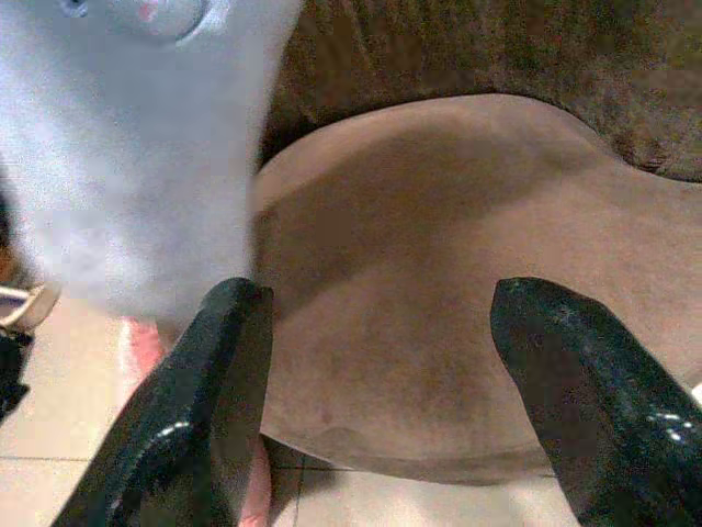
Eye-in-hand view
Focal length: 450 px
What depth does the camera see pixel 618,421 at? Around 6.1cm
Estimate depth: pixel 581,75. Around 48.2cm
Pixel 412,414 closer than 100cm to the lens? (yes/no) Yes
Find the distance between pixel 530,214 and the camera. Around 46.3cm
How far does the camera sit from pixel 686,232? Around 41.4cm
